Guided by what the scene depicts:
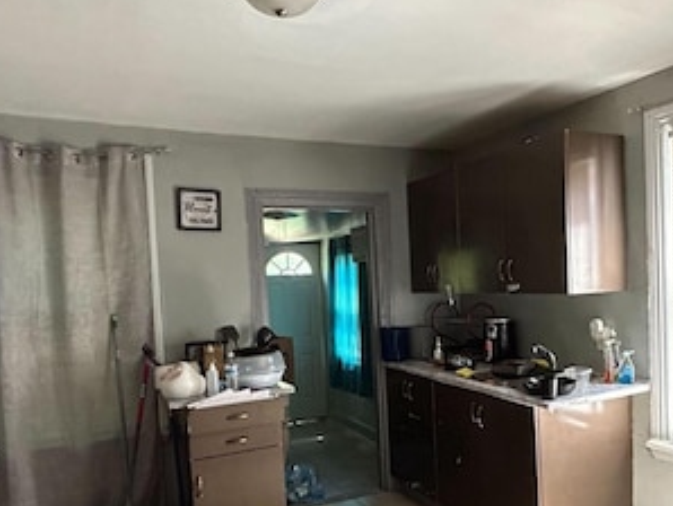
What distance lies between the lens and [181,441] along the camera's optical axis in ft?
9.77

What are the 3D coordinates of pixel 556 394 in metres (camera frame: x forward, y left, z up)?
(2.46, -1.06, -0.68)

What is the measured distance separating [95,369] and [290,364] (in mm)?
1762

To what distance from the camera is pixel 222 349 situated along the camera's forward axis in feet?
10.4

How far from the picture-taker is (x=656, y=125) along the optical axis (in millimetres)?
2545

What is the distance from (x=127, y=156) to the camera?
330cm

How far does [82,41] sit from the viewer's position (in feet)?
7.47

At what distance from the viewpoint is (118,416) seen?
3208 millimetres

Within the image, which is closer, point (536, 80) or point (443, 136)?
point (536, 80)

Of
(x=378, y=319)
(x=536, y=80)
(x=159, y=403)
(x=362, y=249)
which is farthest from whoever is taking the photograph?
(x=362, y=249)

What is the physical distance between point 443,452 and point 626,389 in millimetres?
1112

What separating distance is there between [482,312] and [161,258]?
6.77 feet

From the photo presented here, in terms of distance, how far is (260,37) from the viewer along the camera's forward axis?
7.25ft

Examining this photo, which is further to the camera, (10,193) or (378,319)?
(378,319)

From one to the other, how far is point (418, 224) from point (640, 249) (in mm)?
1526

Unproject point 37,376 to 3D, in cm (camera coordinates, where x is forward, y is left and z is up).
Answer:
(310, 156, -69)

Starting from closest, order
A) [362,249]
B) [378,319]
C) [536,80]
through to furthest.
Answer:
[536,80]
[378,319]
[362,249]

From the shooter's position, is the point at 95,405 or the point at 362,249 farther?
the point at 362,249

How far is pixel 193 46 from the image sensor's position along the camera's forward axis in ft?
7.54

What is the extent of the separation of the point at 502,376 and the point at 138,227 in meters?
2.21

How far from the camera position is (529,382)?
2.57 m

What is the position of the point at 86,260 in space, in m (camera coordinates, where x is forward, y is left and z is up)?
(3.20, 1.32, -0.08)

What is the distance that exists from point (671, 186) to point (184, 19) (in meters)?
2.19
